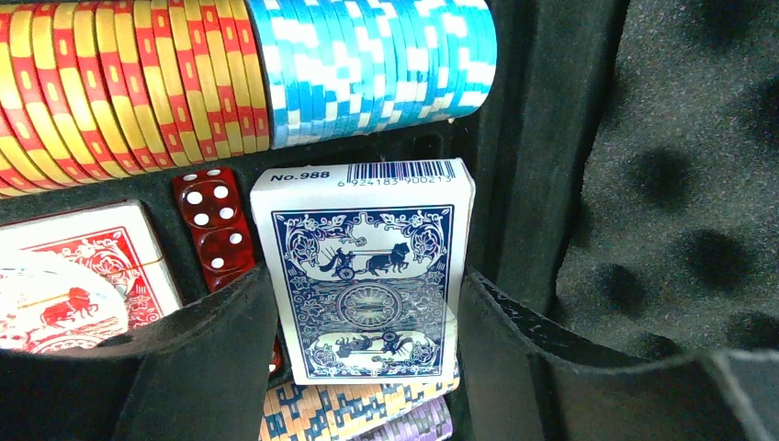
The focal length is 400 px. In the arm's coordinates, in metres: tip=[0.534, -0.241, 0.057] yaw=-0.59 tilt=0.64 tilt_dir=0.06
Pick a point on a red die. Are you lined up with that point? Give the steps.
Red die: at (207, 188)
Going straight down, the gripper lands at: (372, 269)
Offset right in the picture ~ -0.049 m
Offset up in the picture ~ 0.038 m
Picture right, in the arm's axes = (cos(yaw), sin(yaw)) = (cos(-0.59), sin(-0.59)) = (0.831, -0.556)
Picture up, in the arm's axes = (-sin(yaw), cos(yaw)) = (0.556, 0.831)
Move = offset right * picture right + offset up * picture up = -0.049 * (0.831, -0.556) + 0.038 * (0.556, 0.831) = (-0.020, 0.059) m
Goal = tip + move = (0.534, -0.241) + (-0.020, 0.059) = (0.514, -0.182) m
Distance to move = sqrt((-0.020)**2 + 0.059**2) = 0.062 m
Lined up (within 0.02 m)? 0.062 >= 0.02, so no
